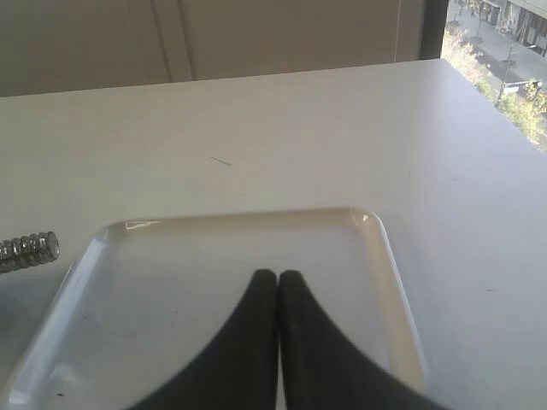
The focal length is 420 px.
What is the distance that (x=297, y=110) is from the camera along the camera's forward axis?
58.1cm

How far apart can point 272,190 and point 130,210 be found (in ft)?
0.478

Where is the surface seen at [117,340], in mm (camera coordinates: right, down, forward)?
(-111, 109, 303)

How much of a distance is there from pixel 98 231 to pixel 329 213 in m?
0.215

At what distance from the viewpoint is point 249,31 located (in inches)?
30.61

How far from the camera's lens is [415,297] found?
309 millimetres

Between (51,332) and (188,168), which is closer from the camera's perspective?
(51,332)

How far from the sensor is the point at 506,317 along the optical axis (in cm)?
28.9

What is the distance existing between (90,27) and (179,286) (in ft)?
2.275

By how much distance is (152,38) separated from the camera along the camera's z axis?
83.2 cm

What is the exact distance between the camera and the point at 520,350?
0.881ft

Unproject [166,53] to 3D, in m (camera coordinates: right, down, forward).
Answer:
(-0.208, -0.261, 0.825)

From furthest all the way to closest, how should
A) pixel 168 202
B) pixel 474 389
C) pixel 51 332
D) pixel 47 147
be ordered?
pixel 47 147
pixel 168 202
pixel 51 332
pixel 474 389

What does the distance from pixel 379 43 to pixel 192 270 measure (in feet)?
2.026

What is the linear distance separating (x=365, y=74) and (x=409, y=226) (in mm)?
358

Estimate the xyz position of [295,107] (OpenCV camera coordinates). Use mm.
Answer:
(31, -112, 590)

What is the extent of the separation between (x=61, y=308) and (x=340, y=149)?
0.319 m

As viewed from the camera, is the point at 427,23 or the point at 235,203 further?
the point at 427,23

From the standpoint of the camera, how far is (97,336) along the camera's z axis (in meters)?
0.308

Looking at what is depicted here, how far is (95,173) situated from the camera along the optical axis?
19.43 inches

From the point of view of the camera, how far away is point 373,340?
0.283 meters

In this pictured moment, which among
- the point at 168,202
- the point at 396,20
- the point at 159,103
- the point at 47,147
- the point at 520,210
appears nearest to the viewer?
the point at 520,210
